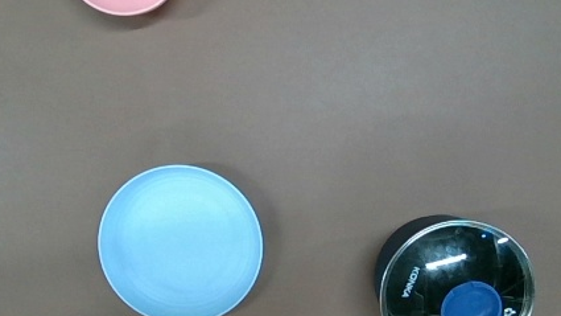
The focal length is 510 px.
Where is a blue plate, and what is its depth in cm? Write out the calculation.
Location: (180, 232)
Edge pixels: (99, 245), (262, 245)
Apparent size = 262 − 99 = 163 px
Actual size ≈ 19.7 cm
Distance = focal length × actual size ÷ apparent size = 510 × 19.7 ÷ 163 = 61.6 cm
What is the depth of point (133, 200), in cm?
62.5
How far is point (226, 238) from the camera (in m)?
0.64
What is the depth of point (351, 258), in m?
0.64
